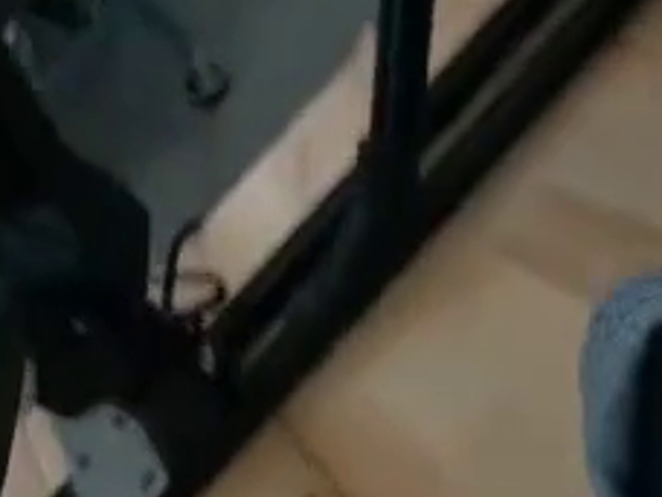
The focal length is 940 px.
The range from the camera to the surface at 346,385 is 19.0 inches.
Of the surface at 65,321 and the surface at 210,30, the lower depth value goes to the surface at 65,321.
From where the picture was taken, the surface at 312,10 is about 99.0 inches away.
